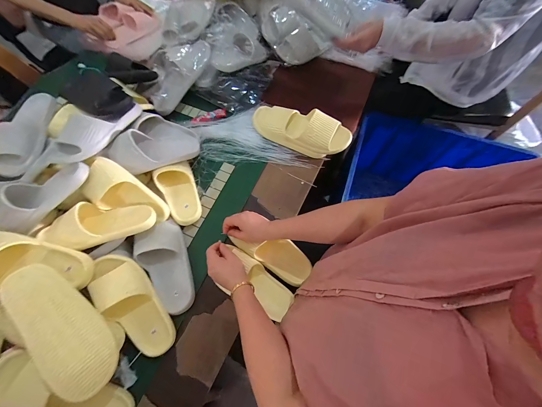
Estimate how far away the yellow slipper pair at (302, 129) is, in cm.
69.1
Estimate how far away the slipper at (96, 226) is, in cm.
54.1
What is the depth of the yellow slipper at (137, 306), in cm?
50.6
